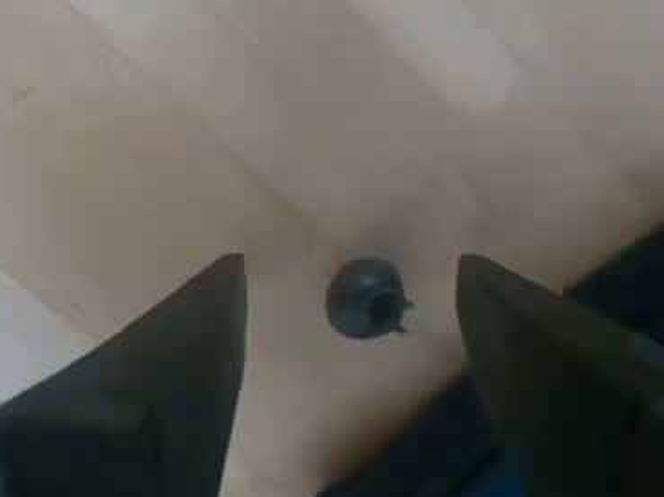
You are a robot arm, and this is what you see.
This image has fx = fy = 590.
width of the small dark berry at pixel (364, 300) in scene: 1.4 centimeters
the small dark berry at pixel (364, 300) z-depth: 10.4 centimeters
